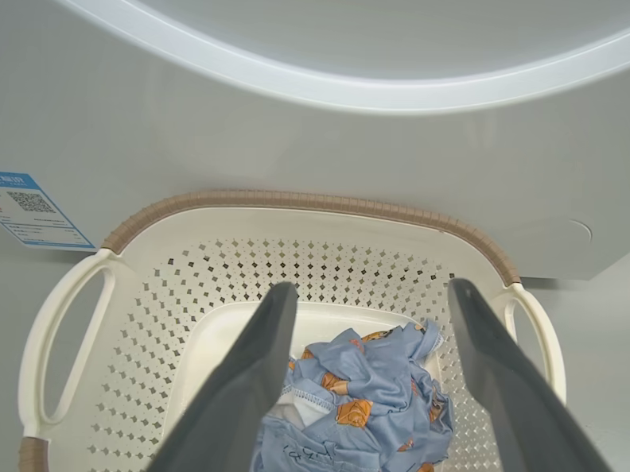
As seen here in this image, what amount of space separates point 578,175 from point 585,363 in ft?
0.834

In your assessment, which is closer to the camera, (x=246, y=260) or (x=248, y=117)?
(x=248, y=117)

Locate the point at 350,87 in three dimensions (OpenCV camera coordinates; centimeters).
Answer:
(2.1, -8.8, 23.5)

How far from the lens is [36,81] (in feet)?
0.756

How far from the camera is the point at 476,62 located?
8.59 inches

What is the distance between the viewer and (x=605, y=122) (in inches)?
8.83

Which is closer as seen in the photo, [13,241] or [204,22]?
[204,22]

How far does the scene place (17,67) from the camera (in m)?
0.224

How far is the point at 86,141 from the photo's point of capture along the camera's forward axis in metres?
0.270

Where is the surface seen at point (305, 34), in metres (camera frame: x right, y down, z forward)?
(-0.005, -0.108, 0.215)

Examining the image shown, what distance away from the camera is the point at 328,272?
0.362 m

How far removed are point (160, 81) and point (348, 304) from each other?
256 millimetres

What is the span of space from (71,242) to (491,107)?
1.222ft

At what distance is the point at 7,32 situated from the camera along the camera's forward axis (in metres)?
0.206

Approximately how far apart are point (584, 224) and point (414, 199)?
0.163m

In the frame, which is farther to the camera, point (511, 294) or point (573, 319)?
point (573, 319)

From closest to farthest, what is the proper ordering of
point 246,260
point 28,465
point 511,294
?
point 28,465
point 511,294
point 246,260

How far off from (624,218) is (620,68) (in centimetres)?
17.0

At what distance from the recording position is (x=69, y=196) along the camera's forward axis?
1.055ft

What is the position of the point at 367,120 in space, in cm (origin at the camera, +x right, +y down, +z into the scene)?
(3.2, -7.0, 23.9)

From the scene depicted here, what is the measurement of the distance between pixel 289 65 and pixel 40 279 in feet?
1.115

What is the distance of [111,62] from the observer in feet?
0.714

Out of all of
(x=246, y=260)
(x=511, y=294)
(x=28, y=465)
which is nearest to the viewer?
(x=28, y=465)
